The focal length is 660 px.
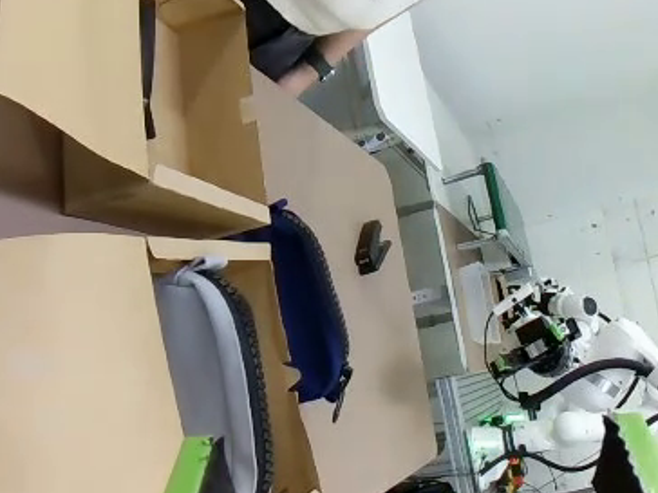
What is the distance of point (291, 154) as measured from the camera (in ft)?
2.930

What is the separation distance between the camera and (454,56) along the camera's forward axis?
290.9 cm

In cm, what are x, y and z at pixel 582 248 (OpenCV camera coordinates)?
(129.3, 0.3, 318.1)

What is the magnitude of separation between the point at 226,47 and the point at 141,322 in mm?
355

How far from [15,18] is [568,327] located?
0.916 meters

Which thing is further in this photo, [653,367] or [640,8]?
[640,8]

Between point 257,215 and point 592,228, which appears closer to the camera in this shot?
point 257,215

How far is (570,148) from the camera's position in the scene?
3.285 m

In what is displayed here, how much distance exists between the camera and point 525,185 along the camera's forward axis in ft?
10.994

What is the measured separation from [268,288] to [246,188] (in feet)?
0.323

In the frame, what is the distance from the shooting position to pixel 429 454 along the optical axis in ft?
3.810

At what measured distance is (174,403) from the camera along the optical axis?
410mm

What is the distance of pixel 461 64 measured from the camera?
2966 millimetres

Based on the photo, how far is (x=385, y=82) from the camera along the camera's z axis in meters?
1.512

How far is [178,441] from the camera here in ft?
1.312

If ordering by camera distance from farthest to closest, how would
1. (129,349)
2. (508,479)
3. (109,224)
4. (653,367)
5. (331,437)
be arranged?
1. (508,479)
2. (653,367)
3. (331,437)
4. (109,224)
5. (129,349)

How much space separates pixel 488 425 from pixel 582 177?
1.554 metres

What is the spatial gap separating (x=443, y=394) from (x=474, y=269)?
1.660 feet

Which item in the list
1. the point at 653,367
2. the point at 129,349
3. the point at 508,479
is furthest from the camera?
the point at 508,479

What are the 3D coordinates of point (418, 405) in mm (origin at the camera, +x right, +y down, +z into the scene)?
(160, 288, 1156)

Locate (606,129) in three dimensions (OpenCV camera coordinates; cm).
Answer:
(145.5, -63.5, 322.2)

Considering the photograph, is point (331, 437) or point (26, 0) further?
point (331, 437)

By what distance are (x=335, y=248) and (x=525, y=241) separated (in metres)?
2.296
